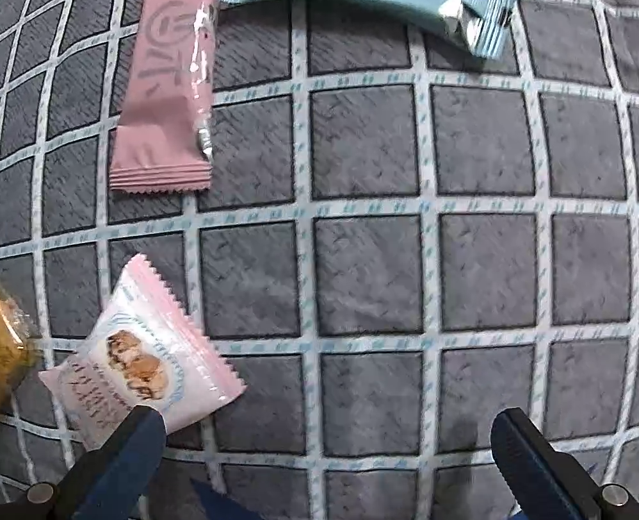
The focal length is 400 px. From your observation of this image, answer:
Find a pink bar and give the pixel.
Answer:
[169, 82]

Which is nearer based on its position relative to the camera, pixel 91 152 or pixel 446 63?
pixel 446 63

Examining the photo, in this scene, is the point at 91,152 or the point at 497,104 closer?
the point at 497,104

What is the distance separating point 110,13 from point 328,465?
24.9 cm

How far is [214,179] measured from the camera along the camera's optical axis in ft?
0.50

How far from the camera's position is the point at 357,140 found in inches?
5.68

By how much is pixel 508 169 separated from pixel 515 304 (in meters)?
0.05

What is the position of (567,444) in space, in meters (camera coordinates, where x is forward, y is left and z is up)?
(0.135, -0.110, -0.079)

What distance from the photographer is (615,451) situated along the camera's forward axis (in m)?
0.13

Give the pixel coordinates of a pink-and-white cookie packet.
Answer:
(144, 358)

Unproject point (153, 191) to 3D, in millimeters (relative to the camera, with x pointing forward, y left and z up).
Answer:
(157, 70, 30)

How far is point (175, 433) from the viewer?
161mm

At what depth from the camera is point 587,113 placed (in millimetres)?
130

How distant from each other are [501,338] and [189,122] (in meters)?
0.15

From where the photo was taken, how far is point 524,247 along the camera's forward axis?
136 millimetres

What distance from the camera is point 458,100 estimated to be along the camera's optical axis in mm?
138

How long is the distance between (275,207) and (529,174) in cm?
9.9

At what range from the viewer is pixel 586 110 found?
13.0 centimetres
